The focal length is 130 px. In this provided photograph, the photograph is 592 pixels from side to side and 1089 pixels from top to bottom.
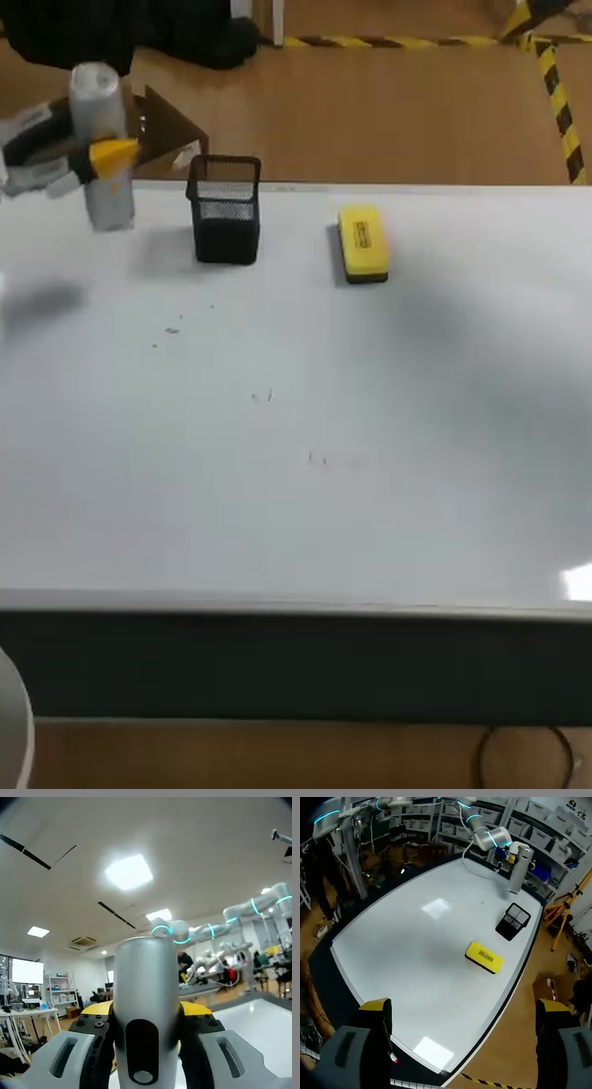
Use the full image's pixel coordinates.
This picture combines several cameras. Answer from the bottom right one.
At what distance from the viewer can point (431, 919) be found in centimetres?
43.3

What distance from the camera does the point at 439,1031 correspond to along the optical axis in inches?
10.56

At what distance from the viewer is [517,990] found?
42.36 inches

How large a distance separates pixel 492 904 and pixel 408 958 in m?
0.389

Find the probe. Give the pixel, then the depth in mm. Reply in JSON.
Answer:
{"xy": [519, 869], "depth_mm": 319}

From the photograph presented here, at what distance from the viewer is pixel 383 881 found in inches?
45.73

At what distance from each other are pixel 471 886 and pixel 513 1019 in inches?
46.47

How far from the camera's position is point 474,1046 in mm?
250

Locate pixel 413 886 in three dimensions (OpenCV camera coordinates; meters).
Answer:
(-0.146, -0.244, 0.514)

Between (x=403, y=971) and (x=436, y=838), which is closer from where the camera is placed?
(x=403, y=971)

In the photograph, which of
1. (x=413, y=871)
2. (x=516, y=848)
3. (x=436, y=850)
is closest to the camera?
(x=516, y=848)

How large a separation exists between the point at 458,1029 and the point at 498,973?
200 millimetres

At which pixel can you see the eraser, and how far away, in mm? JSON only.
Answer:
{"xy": [484, 956], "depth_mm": 351}

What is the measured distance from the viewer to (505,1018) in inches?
37.01

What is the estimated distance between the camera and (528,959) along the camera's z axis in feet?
1.267

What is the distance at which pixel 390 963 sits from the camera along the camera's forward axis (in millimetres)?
348

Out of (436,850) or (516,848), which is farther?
(436,850)

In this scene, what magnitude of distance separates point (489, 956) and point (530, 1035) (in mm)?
1247

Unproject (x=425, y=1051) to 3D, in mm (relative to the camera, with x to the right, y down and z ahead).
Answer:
(-64, 271, 238)
